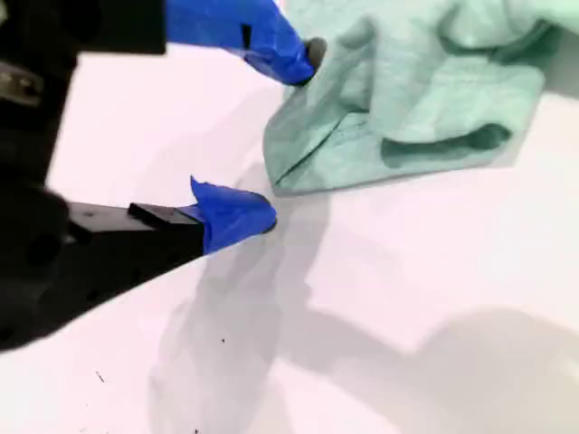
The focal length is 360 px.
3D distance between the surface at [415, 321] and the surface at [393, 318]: 0.7 centimetres
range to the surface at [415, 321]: 10.0 centimetres
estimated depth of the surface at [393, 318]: 10.4 centimetres
